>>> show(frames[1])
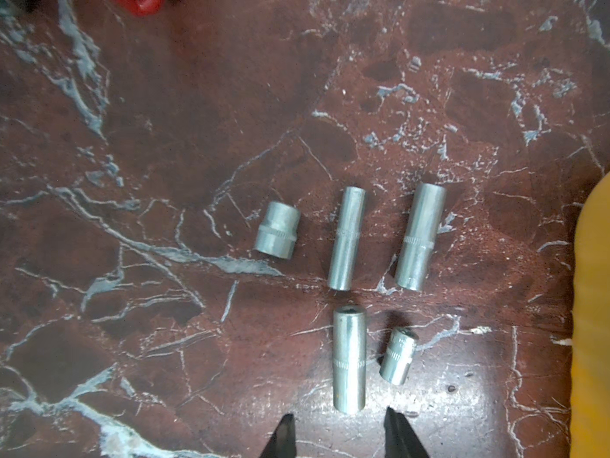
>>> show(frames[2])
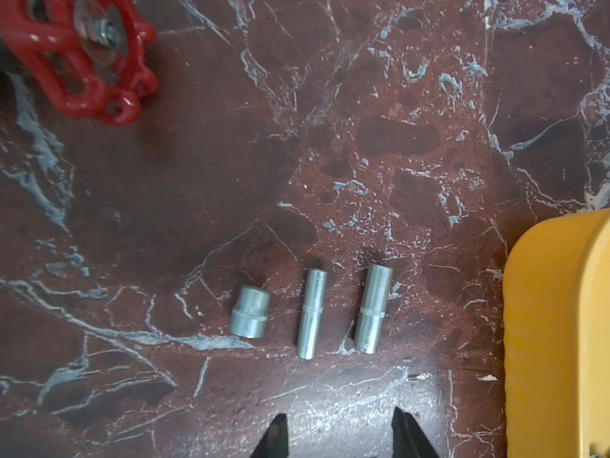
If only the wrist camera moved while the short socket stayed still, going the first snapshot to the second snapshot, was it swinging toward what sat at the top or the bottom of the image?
the top
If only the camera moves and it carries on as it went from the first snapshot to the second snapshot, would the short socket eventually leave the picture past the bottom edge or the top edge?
the bottom edge
